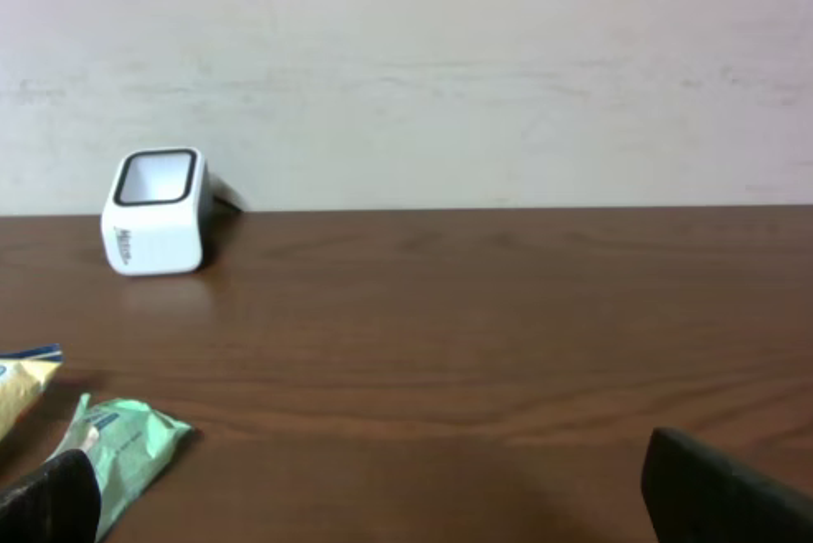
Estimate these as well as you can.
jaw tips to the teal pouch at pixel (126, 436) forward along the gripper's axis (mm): 157
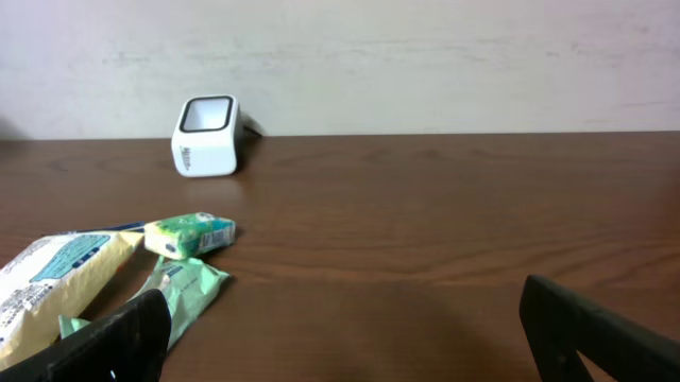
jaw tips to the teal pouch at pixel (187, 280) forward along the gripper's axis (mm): 157
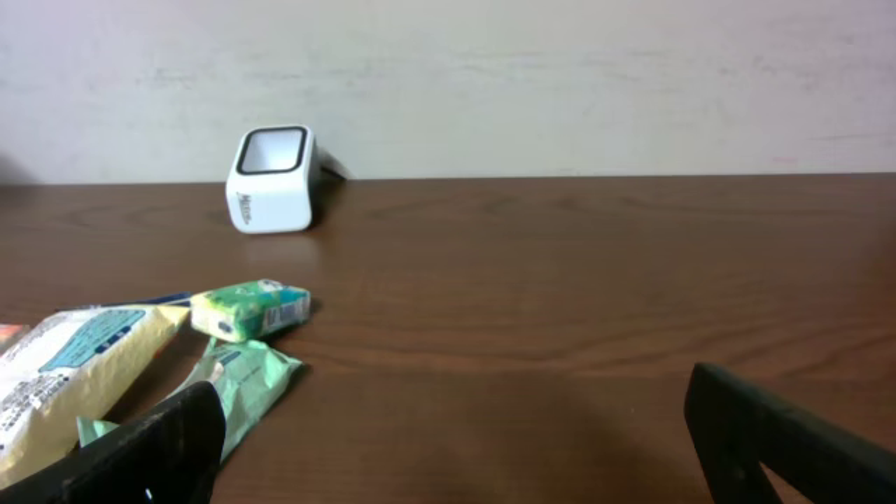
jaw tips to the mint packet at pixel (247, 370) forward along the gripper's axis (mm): 157
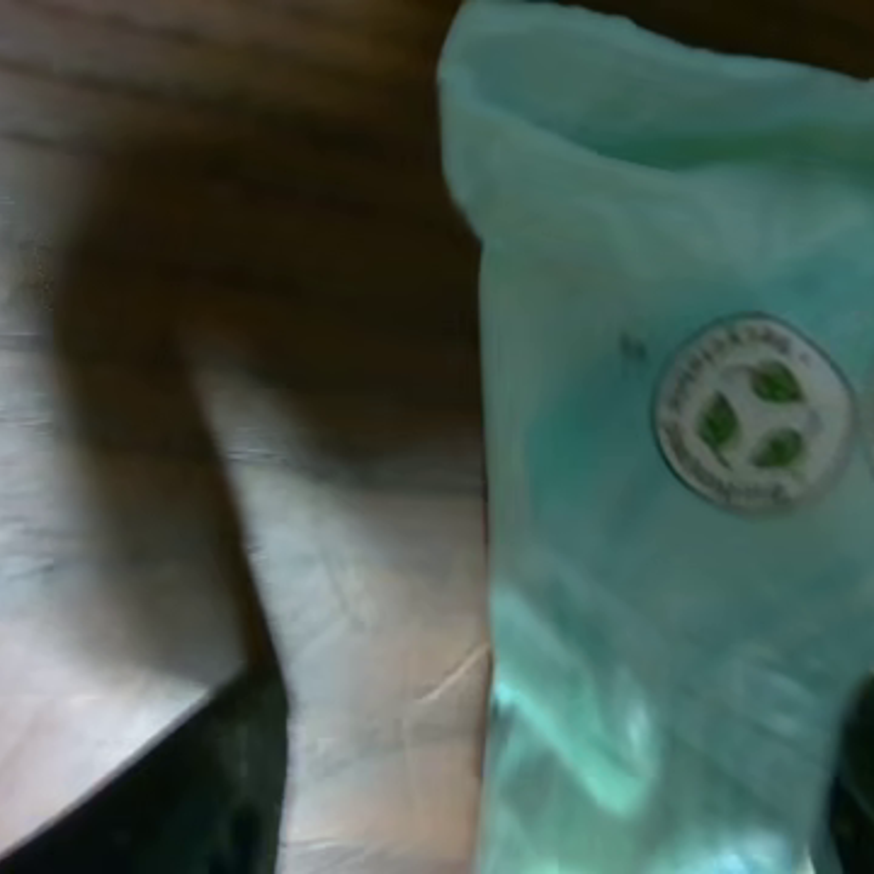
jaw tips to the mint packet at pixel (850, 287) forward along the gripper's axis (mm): 7
